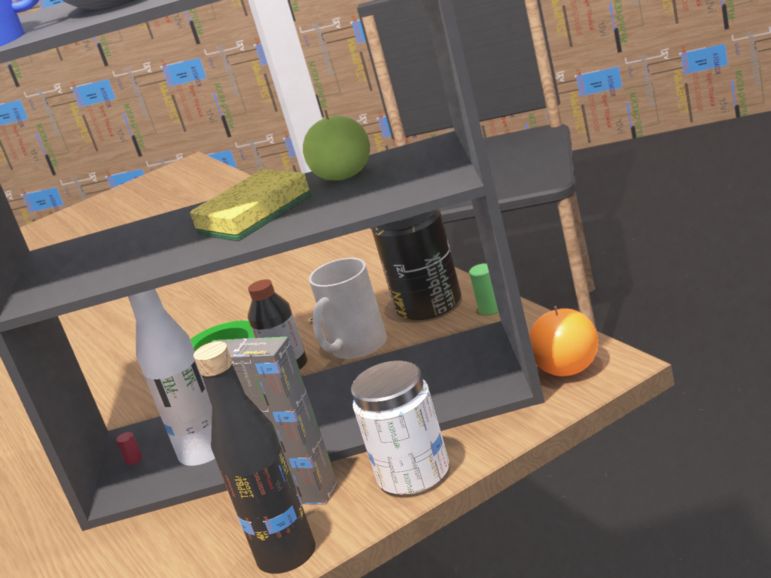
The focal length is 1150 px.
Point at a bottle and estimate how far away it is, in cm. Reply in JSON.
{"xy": [254, 468], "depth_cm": 103.3}
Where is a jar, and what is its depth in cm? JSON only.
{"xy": [400, 427], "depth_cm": 110.0}
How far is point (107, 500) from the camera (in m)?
1.257
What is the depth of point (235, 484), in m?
1.043
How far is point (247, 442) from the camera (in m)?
1.025
